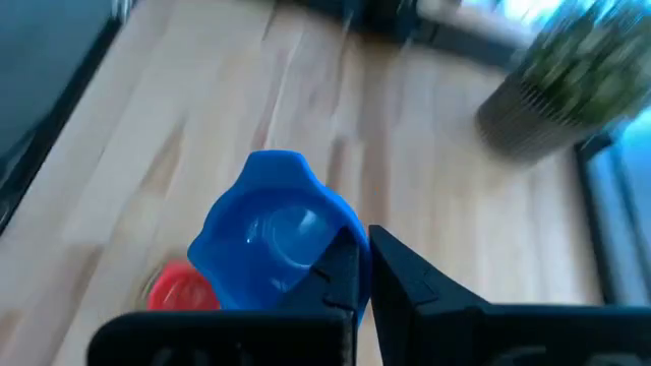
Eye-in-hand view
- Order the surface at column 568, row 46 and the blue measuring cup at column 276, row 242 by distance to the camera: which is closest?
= blue measuring cup at column 276, row 242
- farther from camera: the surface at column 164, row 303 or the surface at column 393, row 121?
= surface at column 393, row 121
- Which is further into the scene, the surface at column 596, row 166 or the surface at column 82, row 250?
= surface at column 596, row 166
